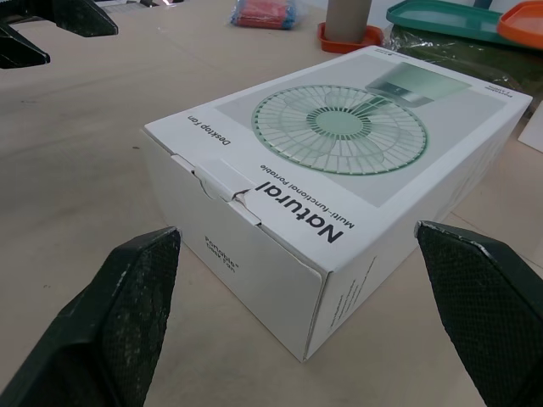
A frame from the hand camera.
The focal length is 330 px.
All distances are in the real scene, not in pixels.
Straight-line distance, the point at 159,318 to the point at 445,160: 17.4 centimeters.
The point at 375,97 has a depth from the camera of 24.3 centimeters.
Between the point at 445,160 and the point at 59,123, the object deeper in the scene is the point at 59,123.
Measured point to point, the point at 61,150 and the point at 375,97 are 29.2 centimeters apart.
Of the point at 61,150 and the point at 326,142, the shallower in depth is the point at 326,142.
